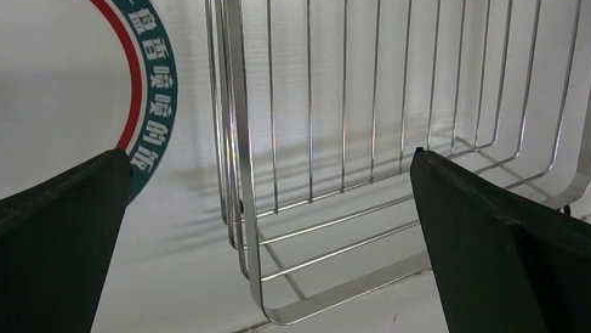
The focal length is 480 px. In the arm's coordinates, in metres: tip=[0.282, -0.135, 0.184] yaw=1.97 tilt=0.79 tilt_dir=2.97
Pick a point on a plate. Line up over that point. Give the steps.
Plate: pixel (35, 56)
Where the gripper would land: (144, 76)
Gap right in the image ≈ -0.058 m
Gap up in the image ≈ 0.016 m
Image right, in the arm's axes = (cos(yaw), sin(yaw)) = (cos(1.97), sin(1.97)) = (-0.389, 0.921)
Image up, in the arm's axes = (-sin(yaw), cos(yaw)) = (-0.921, -0.389)
Move = gap right * image right + gap up * image up = -0.058 * (-0.389, 0.921) + 0.016 * (-0.921, -0.389) = (0.008, -0.060) m
Target = tip + move = (0.282, -0.135) + (0.008, -0.060) = (0.290, -0.195) m
Distance to move = sqrt(0.008^2 + (-0.060)^2) = 0.061 m
Already lined up (within 0.02 m)? 0.061 >= 0.02, so no
